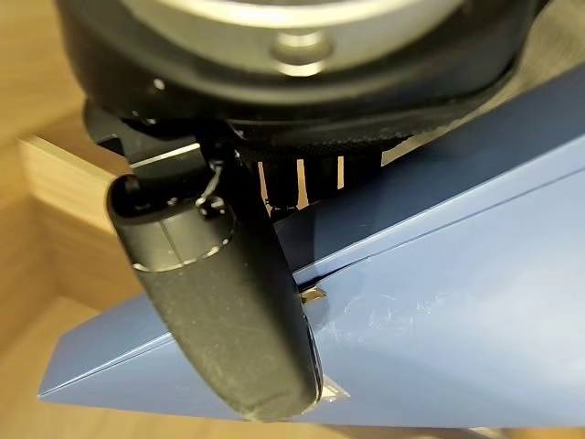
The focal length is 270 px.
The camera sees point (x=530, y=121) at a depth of 7.0 cm.
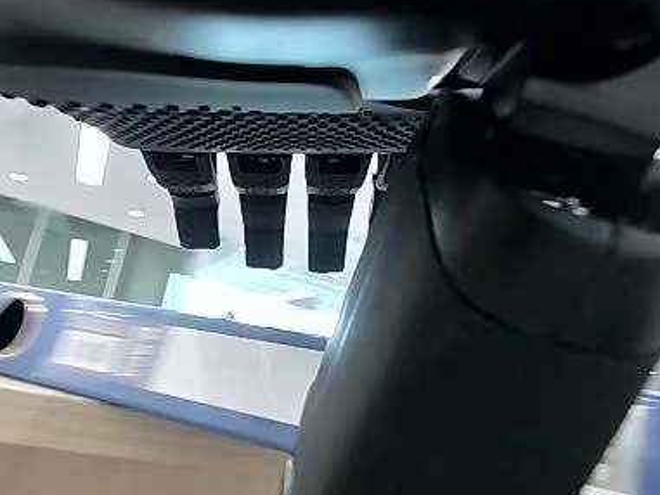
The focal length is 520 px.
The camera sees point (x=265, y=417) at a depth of 15.7 cm.
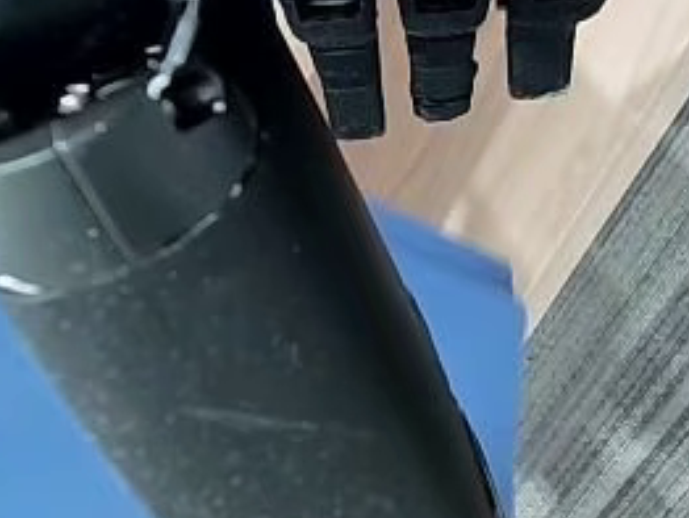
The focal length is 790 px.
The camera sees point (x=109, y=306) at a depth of 6.3 cm.
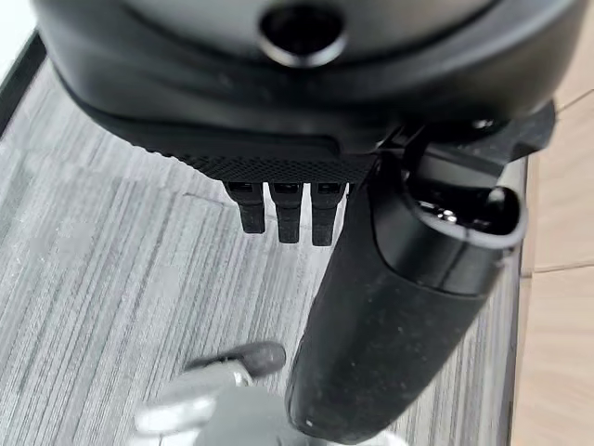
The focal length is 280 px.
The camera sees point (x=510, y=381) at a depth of 56.2 cm.
